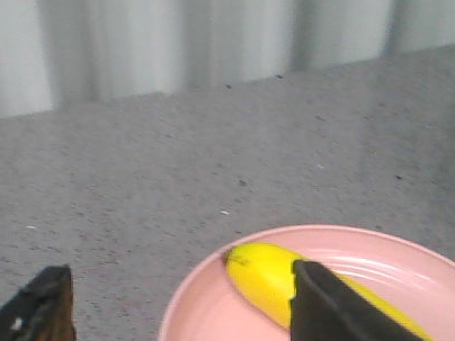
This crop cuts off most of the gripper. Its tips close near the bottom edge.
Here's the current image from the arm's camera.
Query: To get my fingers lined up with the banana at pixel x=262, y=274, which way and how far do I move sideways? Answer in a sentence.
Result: The left/right displacement of the banana at pixel x=262, y=274 relative to the tool tip is 5.3 cm right.
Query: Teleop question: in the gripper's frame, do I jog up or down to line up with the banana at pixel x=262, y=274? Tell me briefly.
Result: The gripper should go down.
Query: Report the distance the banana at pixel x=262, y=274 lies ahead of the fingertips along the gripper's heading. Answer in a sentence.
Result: In the gripper's forward direction, the gap from the tips to the banana at pixel x=262, y=274 measures 18.9 cm.
